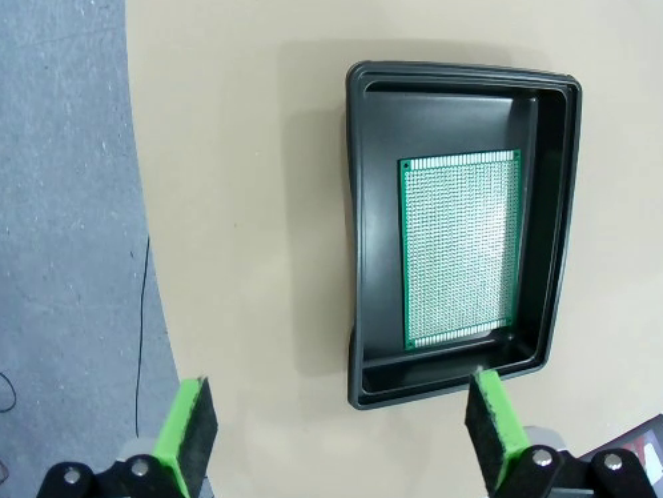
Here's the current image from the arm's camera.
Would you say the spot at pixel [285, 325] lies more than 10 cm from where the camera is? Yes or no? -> Yes
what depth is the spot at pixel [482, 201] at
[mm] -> 279
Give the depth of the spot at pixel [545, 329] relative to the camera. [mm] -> 287
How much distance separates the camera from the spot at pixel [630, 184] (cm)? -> 31
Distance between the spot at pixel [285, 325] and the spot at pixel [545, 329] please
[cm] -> 17
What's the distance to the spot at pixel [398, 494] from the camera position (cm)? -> 34
